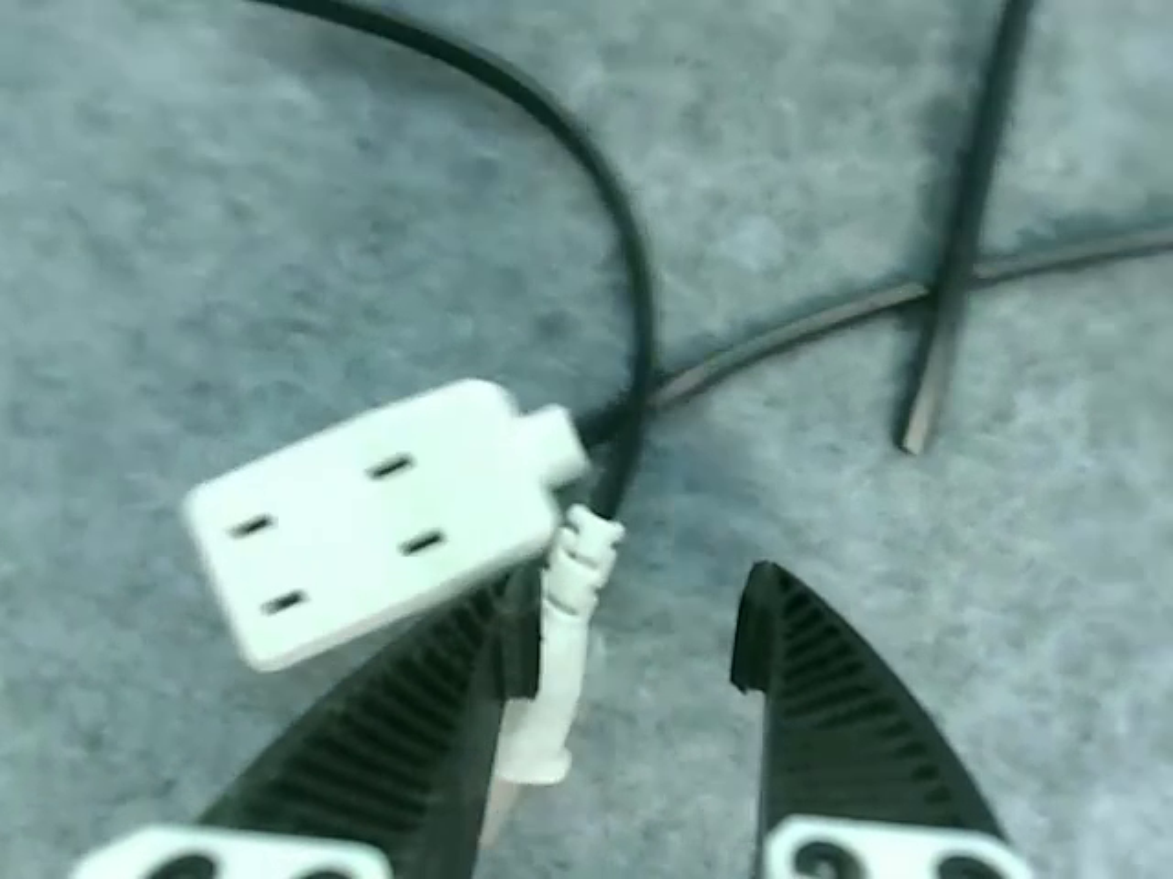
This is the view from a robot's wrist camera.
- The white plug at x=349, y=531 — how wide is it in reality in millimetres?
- Best guess: 29 mm.
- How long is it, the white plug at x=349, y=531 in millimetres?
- Maybe 56 mm.
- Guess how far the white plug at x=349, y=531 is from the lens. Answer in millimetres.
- It's about 117 mm away.
